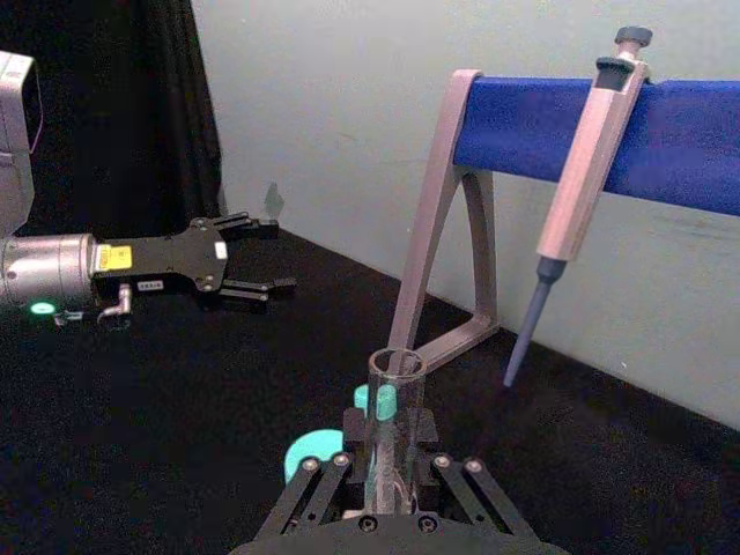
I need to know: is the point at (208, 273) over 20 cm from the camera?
Yes

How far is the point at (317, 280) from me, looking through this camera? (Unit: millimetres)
642 mm

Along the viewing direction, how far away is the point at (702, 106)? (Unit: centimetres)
24.7 cm

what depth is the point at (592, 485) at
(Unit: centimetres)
32.7 cm

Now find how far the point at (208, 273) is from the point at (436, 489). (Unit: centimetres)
27.0 cm

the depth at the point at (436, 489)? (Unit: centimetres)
13.4 cm

